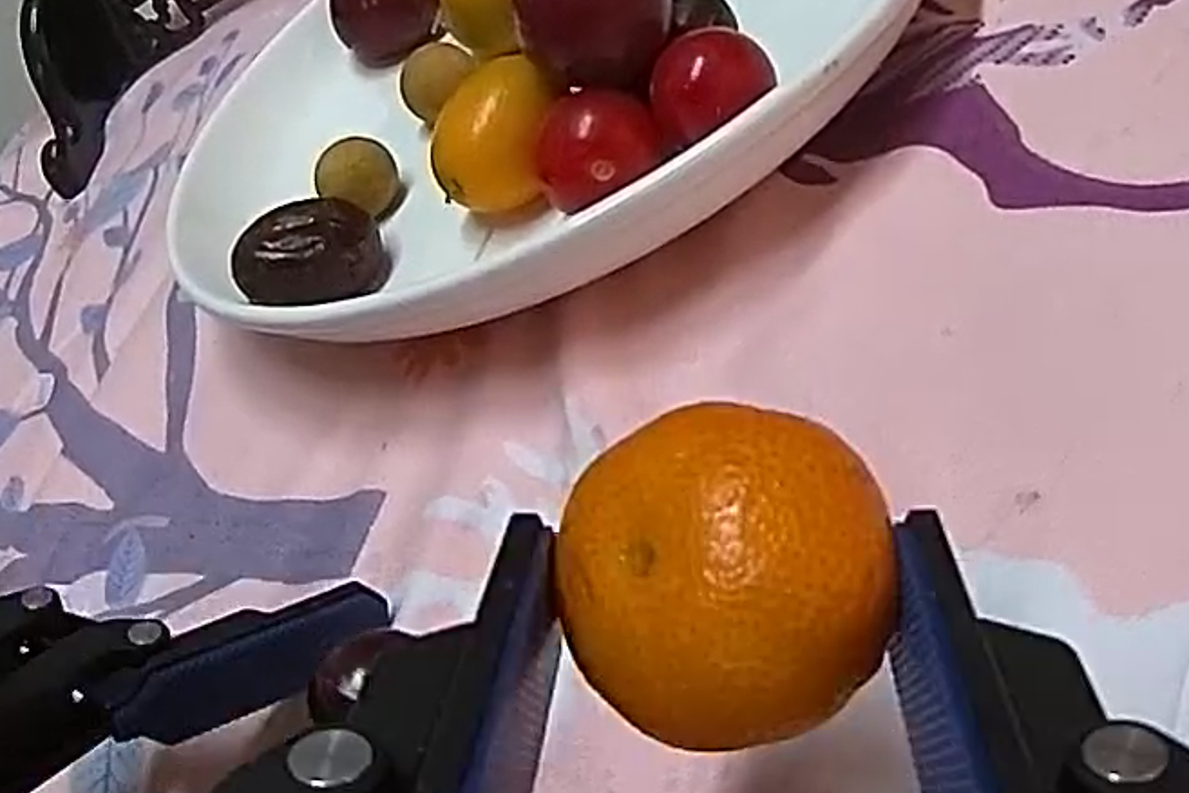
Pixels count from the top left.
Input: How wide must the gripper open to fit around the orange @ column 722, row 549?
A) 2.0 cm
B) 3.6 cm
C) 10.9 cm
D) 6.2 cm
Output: B
